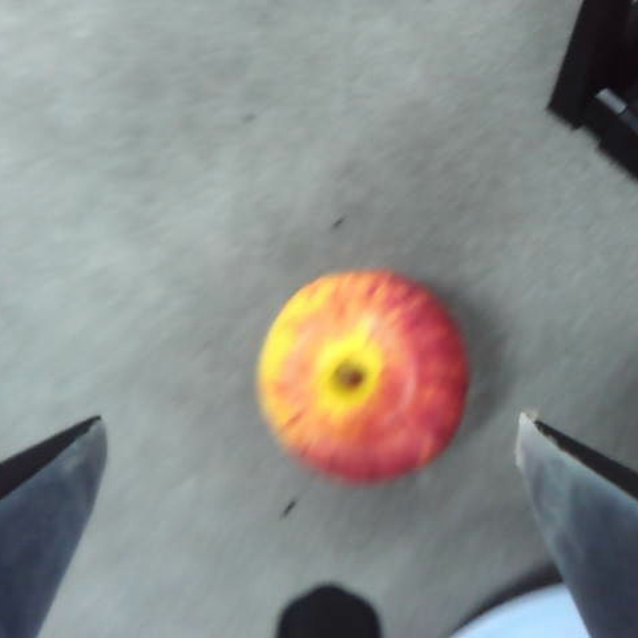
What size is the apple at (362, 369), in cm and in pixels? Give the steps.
True size ≈ 6.9 cm
Endpoints: (362, 271), (362, 481)
Size in pixels = 481 - 271 = 210 px
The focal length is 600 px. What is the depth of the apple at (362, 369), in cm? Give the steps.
Depth = focal length * true size / size in pixels = 600 * 6.9 / 210 = 19.7 cm
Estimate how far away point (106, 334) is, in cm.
27.3
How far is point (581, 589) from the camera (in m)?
0.11
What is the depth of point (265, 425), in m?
0.25
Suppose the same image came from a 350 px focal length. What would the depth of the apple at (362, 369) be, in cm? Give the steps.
Depth = focal length * true size / size in pixels = 350 * 6.9 / 210 = 11.5 cm
